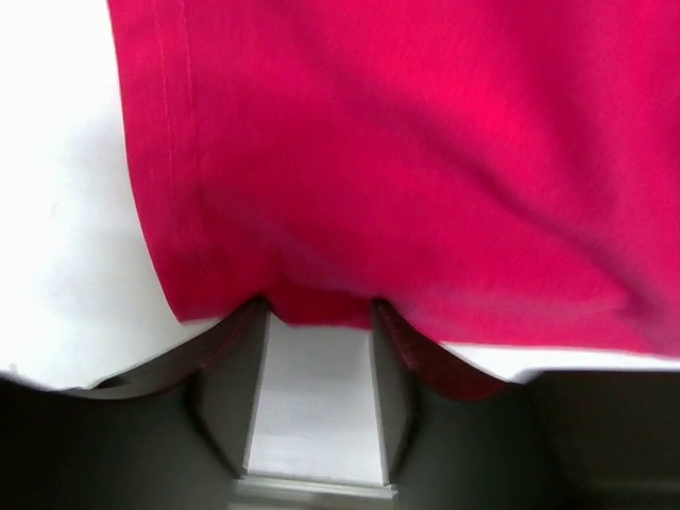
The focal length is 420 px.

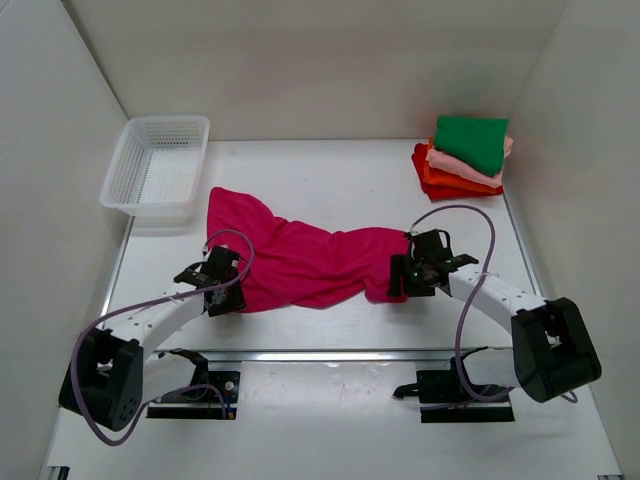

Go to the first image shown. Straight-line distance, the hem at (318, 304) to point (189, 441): 81 mm.
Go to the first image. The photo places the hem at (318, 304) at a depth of 148 mm.
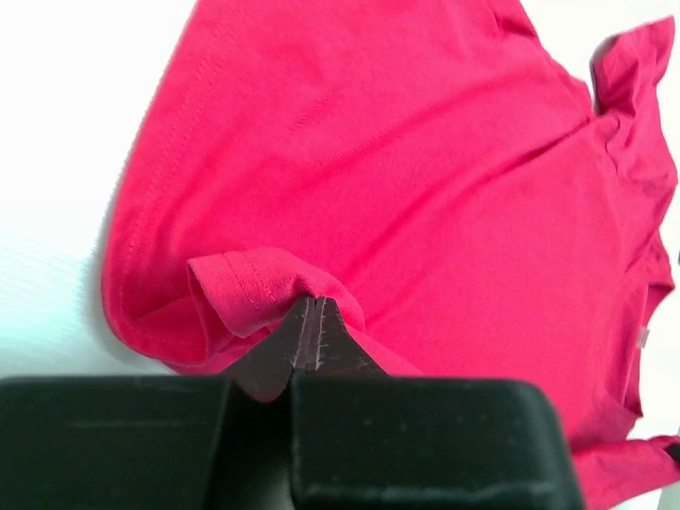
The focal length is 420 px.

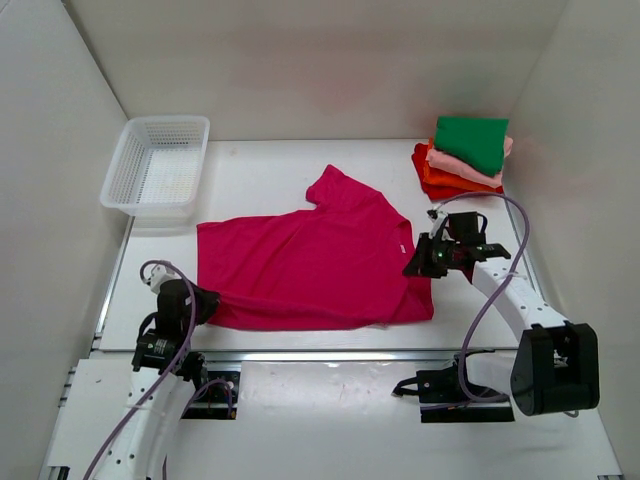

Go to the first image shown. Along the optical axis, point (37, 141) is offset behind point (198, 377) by 42 mm.
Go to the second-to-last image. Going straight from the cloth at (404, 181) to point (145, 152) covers 154 mm.
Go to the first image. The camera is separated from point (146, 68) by 109 mm.
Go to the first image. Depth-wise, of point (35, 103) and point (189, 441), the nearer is point (189, 441).
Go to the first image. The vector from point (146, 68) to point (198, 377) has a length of 82 mm.
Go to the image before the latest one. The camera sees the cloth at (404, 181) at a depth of 266 mm.
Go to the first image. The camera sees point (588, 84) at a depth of 113 mm.
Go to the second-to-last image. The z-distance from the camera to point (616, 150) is 420 mm.
